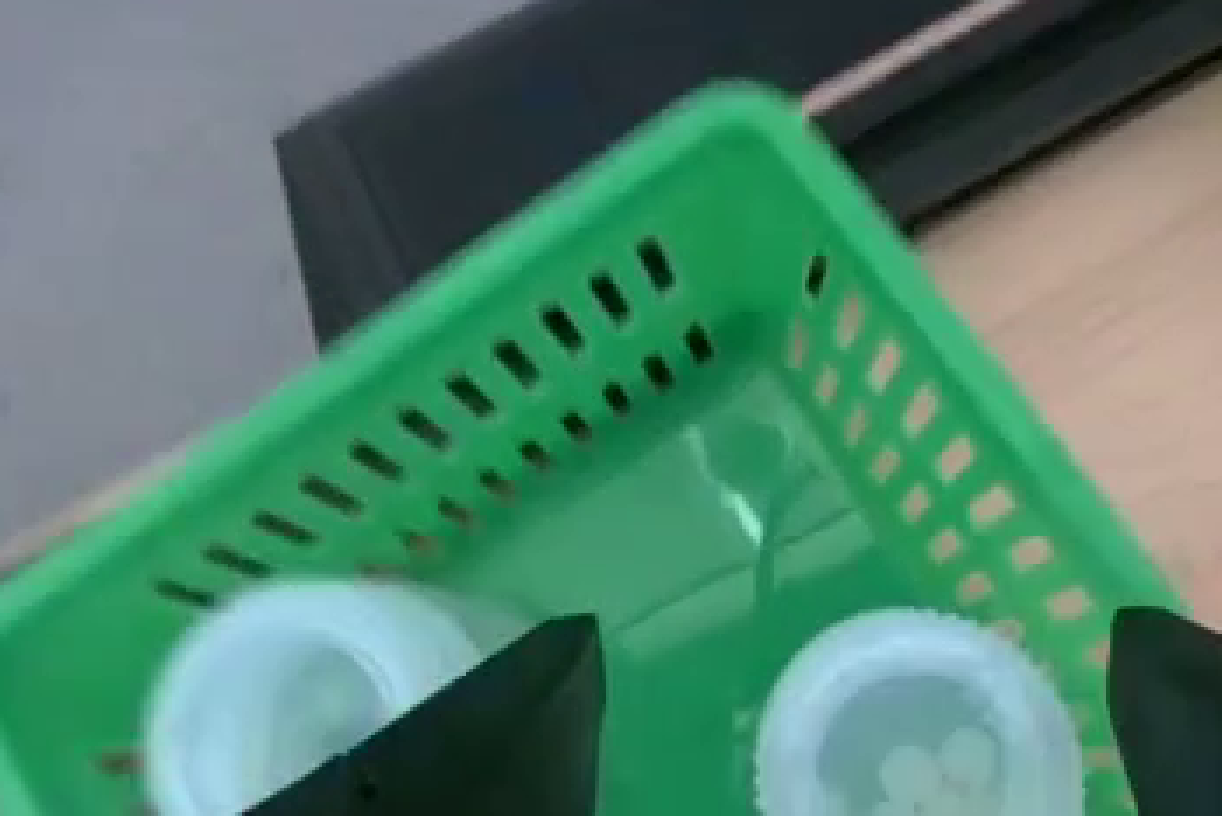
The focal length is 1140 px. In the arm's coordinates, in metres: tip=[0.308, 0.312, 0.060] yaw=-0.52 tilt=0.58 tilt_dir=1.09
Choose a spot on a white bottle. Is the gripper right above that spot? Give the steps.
White bottle: pixel (919, 779)
Spot straight below the gripper: (859, 648)
Offset right in the image ~ 0.005 m
Offset up in the image ~ -0.013 m
Image right, in the arm's axes = (cos(yaw), sin(yaw)) = (cos(-0.52), sin(-0.52)) = (0.868, -0.497)
Image up, in the arm's axes = (-sin(yaw), cos(yaw)) = (0.497, 0.868)
Move = offset right * image right + offset up * image up = 0.005 * (0.868, -0.497) + (-0.013) * (0.497, 0.868) = (-0.002, -0.014) m
Target = tip + move = (0.308, 0.312) + (-0.002, -0.014) = (0.306, 0.298) m
Distance to move = sqrt((-0.002)**2 + (-0.014)**2) = 0.014 m
Lined up (within 0.02 m)? 0.014 < 0.02, so yes
